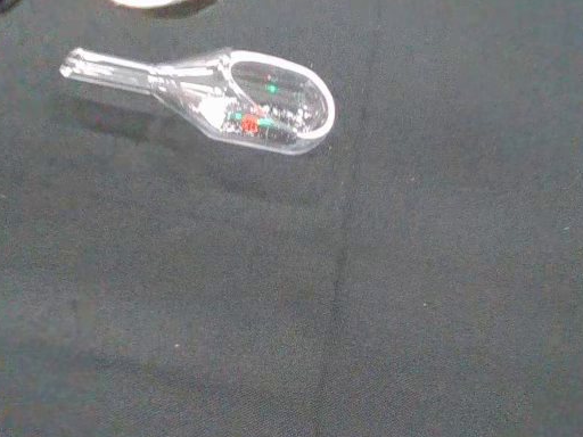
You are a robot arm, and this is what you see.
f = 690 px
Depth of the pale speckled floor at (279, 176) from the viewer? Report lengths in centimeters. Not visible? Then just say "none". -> none
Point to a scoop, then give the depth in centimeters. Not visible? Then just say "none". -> (233, 97), 28.8cm
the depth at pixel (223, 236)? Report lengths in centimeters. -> 27.2cm
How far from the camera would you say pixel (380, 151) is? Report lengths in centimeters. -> 30.2cm
